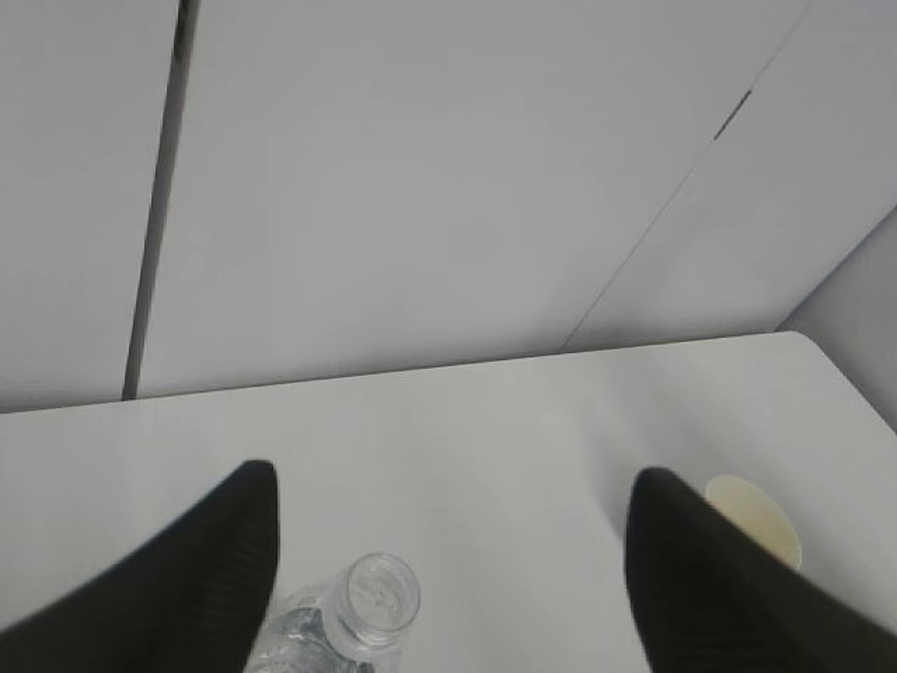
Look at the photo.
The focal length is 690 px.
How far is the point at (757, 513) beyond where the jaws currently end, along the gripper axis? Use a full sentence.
The approach-axis offset between the TCP and the point at (757, 513) is 31.2 cm.
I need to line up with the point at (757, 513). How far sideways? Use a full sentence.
Seen from the wrist camera, the point at (757, 513) is offset from the fingertips by 21.6 cm to the right.
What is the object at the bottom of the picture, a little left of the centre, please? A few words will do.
A clear bottle
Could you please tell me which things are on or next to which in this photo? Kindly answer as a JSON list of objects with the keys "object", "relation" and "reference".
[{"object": "clear bottle", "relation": "on", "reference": "white table"}, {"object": "round cream-coloured object", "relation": "on", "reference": "white table"}, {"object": "white table", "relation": "next to", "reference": "pale wall panels"}]
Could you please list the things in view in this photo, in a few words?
Clear bottle, round cream-coloured object, white table, pale wall panels, dark gripper fingers
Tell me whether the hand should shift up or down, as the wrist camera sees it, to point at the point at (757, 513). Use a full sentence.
To point right at the point at (757, 513), the image-frame shift for the gripper is down.
